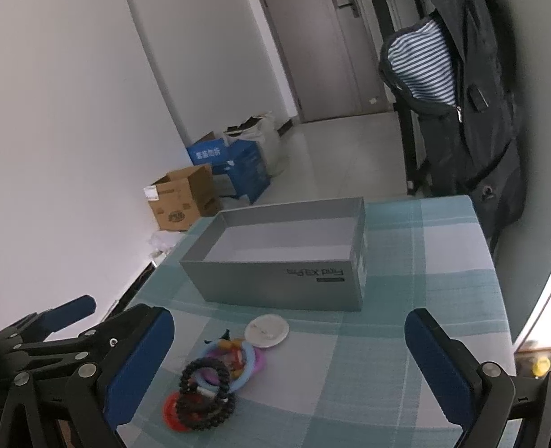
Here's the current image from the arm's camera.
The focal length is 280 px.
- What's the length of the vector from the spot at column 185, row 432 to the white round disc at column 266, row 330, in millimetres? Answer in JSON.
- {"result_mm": 124}
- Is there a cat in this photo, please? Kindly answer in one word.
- No
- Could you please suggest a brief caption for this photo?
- Robot gripper over a checked tabletop
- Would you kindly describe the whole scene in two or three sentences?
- A gripper with dark blue pads reaches over a table covered in a teal and white checked pattern. On the table are an open grey box, a white round disc and a small pile of colourful items, including a beaded black loop and a light blue ring. In the background, there are cardboard boxes on the floor, a door and a dark bag with a striped lining.
